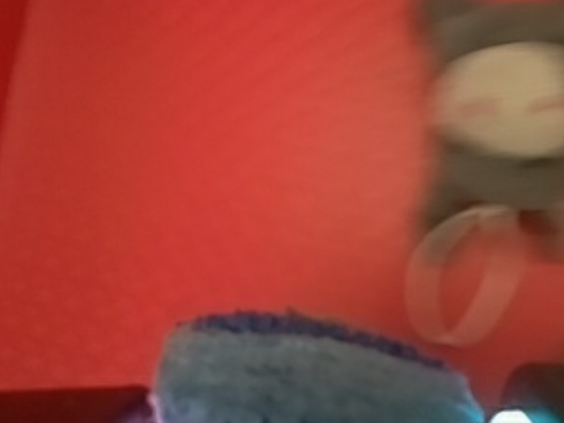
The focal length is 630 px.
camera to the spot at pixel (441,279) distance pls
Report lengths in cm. 20.3 centimetres
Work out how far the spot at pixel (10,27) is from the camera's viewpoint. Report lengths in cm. 25.0 centimetres
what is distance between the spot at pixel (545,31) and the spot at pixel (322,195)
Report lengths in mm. 88 millimetres
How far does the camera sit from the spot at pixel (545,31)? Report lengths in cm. 16.0 centimetres
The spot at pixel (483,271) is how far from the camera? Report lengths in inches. 7.8 inches
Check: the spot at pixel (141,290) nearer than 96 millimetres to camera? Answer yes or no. no
